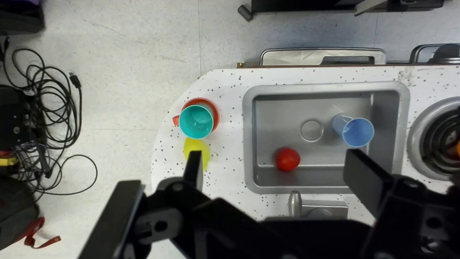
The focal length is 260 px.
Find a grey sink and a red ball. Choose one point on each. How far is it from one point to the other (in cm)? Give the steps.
Grey sink: pixel (312, 104), depth ~ 47.1 cm
Red ball: pixel (287, 158), depth ~ 46.7 cm
Offset in the image plane ~ 10.6 cm
Depth offset = 47.1 - 46.7 = 0.4 cm
Total distance = sqrt(offset in the image plane**2 + depth offset**2) = sqrt(10.6**2 + 0.4**2) = 10.6 cm
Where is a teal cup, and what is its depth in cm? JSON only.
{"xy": [196, 121], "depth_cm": 42.4}
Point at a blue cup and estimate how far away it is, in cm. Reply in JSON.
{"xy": [358, 132], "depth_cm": 40.8}
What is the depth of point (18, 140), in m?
0.960
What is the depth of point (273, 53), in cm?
52.8
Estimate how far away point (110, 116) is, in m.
1.028
